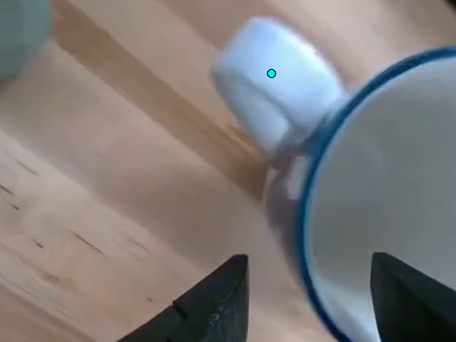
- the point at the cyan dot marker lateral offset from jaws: Left: 0.012 m.
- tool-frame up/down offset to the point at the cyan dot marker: Up: 0.051 m.
